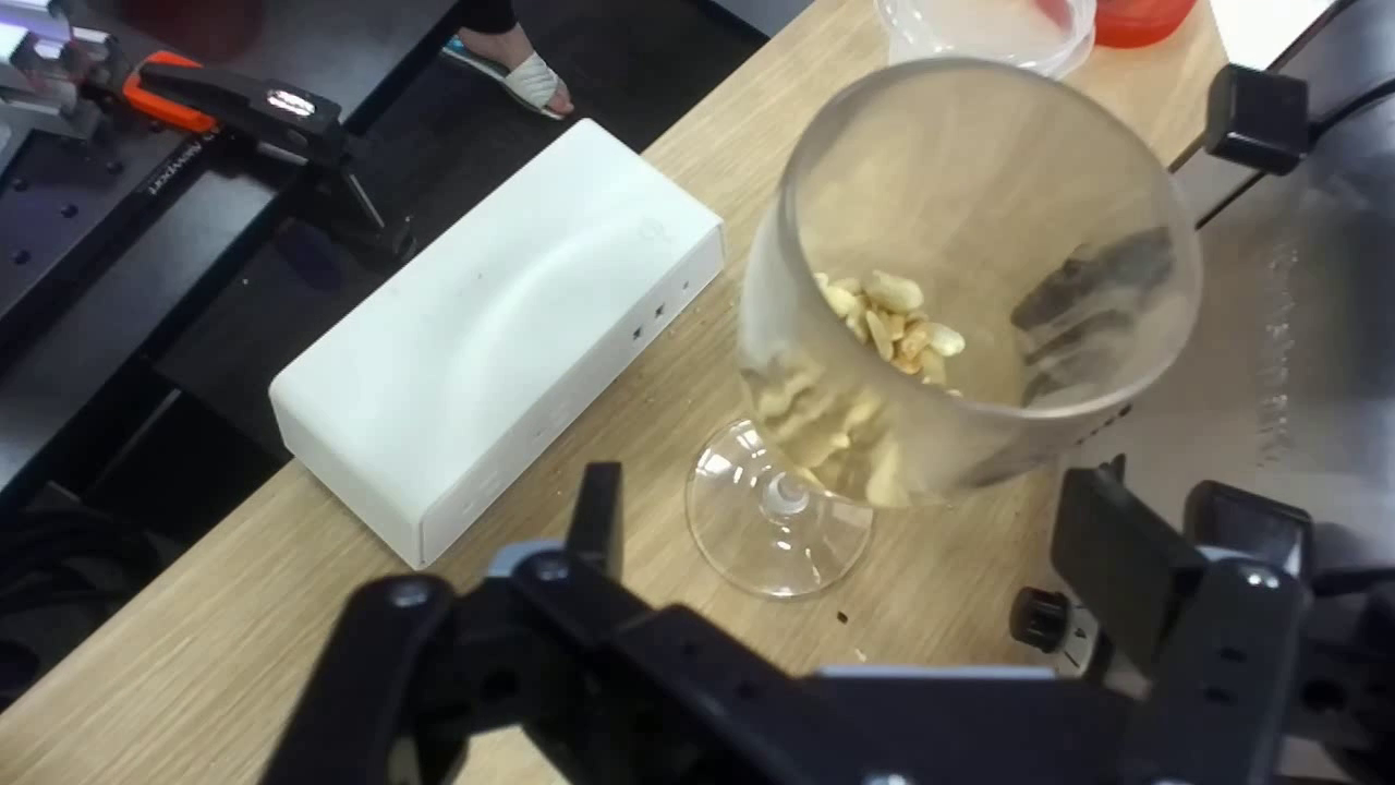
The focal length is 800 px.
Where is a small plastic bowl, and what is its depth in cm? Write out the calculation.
Position in the image: (1029, 34)
Endpoints: (889, 39), (1093, 39)
Apparent size = 1093 - 889 = 204 px
Physical size ~ 10.3 cm
Depth = focal length * physical size / apparent size = 800 * 10.3 / 204 = 40.4 cm
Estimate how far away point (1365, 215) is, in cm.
20.6
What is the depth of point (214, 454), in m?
0.498
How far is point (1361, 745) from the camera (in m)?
0.112
